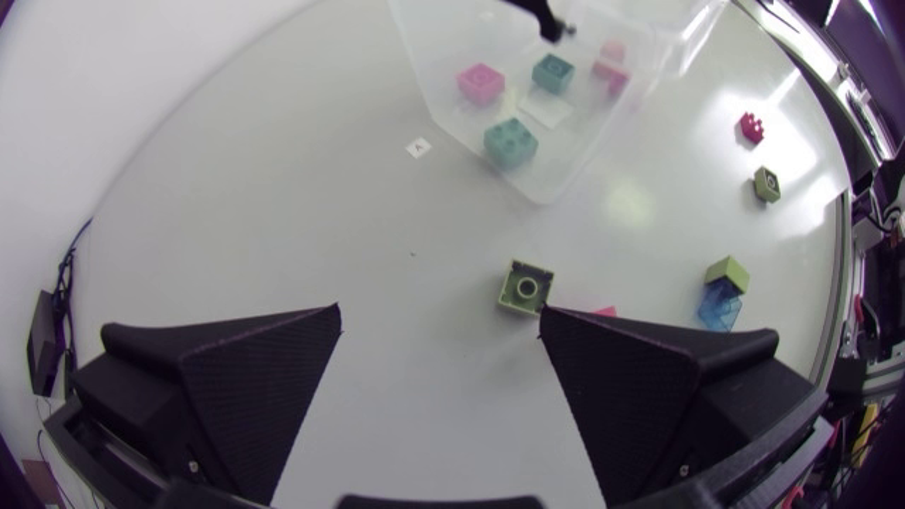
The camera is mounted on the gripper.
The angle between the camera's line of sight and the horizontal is 73 deg.
